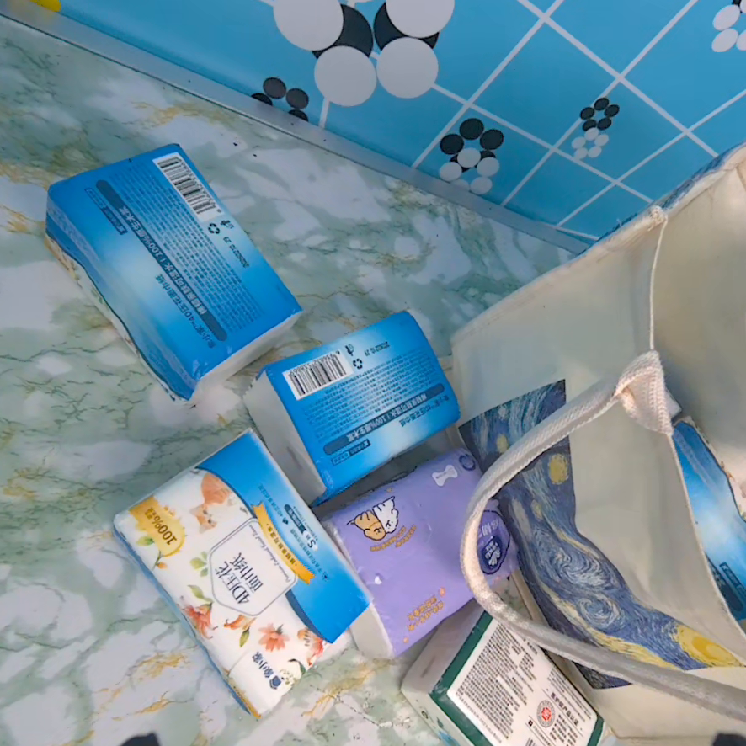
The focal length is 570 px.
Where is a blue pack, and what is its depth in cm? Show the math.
Position in the image: (141, 229)
Opposite edges: (103, 309), (229, 214)
Apparent span = sqrt((229 - 103)^2 + (309 - 214)^2) = 158 px
Real span: about 10.0 cm
Depth = focal length * real span / apparent span = 570 * 10.0 / 158 = 36.1 cm
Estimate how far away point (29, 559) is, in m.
0.332
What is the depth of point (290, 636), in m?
0.333
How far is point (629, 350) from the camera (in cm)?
29.6
